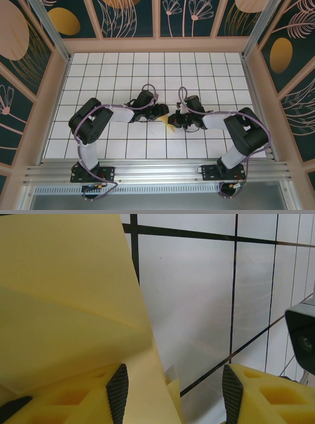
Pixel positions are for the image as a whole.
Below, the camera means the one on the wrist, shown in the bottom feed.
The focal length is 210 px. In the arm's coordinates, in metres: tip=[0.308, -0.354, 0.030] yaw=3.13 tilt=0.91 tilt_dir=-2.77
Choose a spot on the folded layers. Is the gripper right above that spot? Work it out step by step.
Folded layers: at (65, 299)
Spot straight below the gripper: (142, 358)
Gap right in the picture ~ -0.034 m
Gap up in the picture ~ 0.036 m
Picture right, in the arm's axes = (cos(yaw), sin(yaw)) = (cos(3.13), sin(3.13)) = (-1.000, 0.012)
Picture up, in the arm's axes = (-sin(yaw), cos(yaw)) = (-0.012, -1.000)
Move = gap right * picture right + gap up * picture up = -0.034 * (-1.000, 0.012) + 0.036 * (-0.012, -1.000) = (0.034, -0.036) m
Target = tip + move = (0.308, -0.354) + (0.034, -0.036) = (0.342, -0.390) m
Distance to move = sqrt(0.034**2 + (-0.036)**2) = 0.050 m
Lined up (within 0.02 m)? 0.050 >= 0.02, so no
